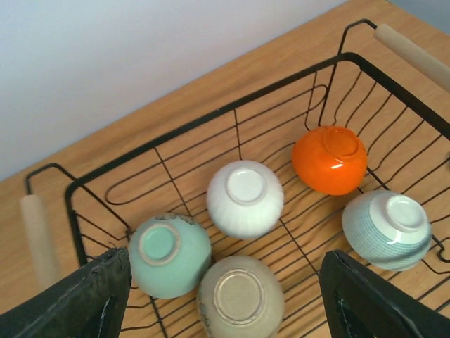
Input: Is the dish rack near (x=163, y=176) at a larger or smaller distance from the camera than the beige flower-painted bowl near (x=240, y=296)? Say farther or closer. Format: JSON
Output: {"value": "farther"}
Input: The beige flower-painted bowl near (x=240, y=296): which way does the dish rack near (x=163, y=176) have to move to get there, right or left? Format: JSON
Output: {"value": "right"}
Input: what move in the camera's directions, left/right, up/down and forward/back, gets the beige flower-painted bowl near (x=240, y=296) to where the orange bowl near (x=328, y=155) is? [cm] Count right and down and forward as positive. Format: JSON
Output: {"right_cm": 13.2, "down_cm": -16.3, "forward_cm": 8.2}
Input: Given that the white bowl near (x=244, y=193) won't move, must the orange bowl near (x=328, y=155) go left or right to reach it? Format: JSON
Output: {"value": "left"}
